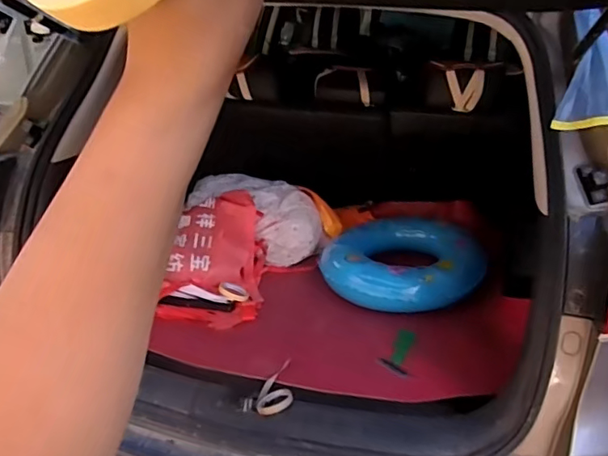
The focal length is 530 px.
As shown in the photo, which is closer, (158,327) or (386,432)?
(386,432)

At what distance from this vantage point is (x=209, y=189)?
1.814 metres

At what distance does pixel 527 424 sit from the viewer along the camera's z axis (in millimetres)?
939

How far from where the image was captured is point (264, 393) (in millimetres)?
1184

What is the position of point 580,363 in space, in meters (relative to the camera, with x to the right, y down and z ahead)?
(0.484, 0.238, 0.916)

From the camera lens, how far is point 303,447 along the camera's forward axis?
41.13 inches

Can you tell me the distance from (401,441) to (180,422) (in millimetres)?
457

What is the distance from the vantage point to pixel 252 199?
1.711 m

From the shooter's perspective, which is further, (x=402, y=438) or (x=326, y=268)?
(x=326, y=268)

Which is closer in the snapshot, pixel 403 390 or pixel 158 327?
pixel 403 390

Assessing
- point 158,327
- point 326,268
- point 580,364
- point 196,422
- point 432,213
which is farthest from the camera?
point 432,213

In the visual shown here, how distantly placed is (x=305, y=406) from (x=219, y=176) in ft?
3.254

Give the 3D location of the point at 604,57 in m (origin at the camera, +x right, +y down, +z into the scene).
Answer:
(0.539, -0.305, 0.936)

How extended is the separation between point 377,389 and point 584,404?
0.441 metres

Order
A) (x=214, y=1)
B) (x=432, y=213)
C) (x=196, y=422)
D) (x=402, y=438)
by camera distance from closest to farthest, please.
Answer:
(x=214, y=1) < (x=402, y=438) < (x=196, y=422) < (x=432, y=213)

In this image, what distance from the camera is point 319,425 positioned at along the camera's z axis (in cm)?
105.6

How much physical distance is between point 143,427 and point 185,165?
1031 mm

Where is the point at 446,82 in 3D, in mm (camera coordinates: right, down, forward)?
(414, -422, 1535)

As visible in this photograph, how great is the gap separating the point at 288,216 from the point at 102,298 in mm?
1498

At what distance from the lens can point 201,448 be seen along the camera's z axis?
1092 millimetres

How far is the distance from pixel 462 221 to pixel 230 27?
169.0cm

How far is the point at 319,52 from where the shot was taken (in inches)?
101.26

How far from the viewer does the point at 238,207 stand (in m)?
1.650
